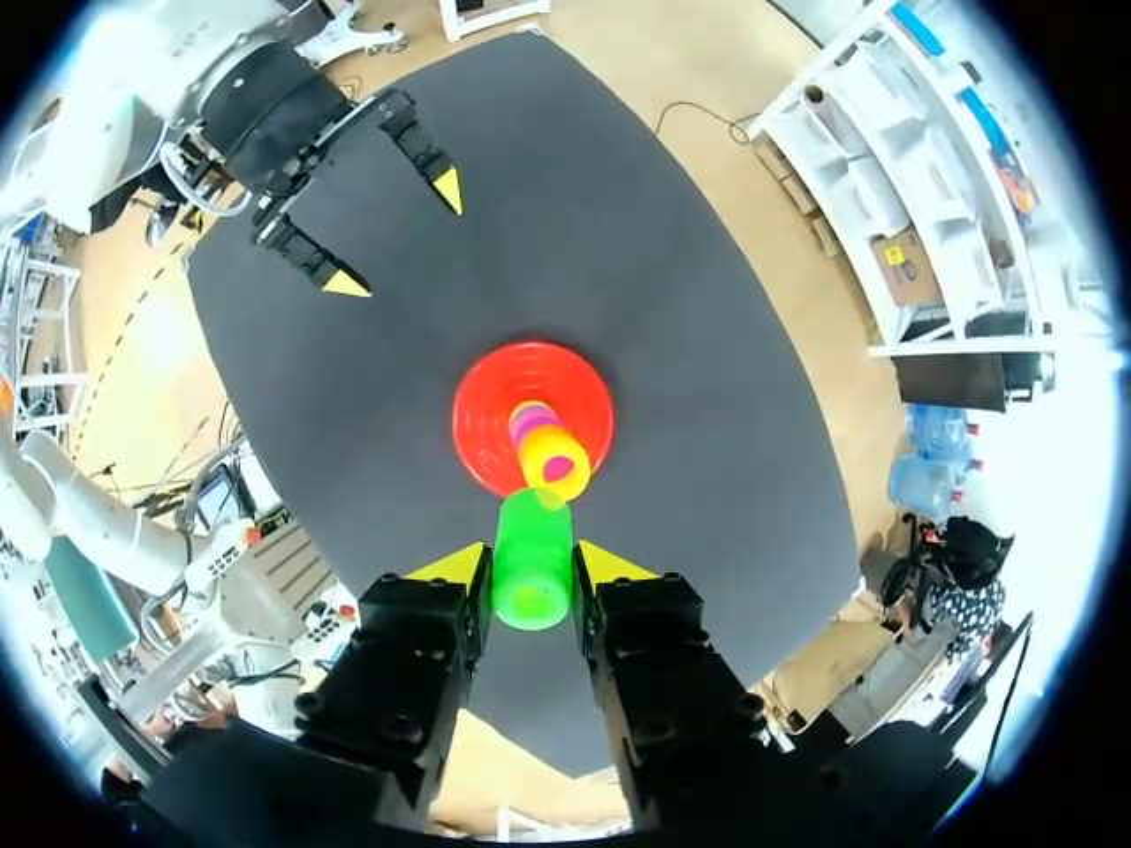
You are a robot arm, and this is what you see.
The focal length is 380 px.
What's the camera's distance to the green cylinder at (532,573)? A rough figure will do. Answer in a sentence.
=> The depth is 97 mm.
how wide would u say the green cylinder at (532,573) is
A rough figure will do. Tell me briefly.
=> Around 23 mm, I'd say.
